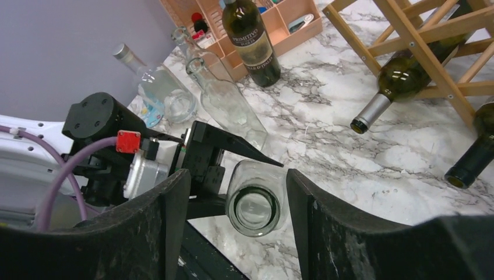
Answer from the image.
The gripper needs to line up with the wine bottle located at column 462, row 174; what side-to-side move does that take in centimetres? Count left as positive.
-28.8
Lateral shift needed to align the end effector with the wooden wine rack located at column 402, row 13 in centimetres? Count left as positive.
-21.5
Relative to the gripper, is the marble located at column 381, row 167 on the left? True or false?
false
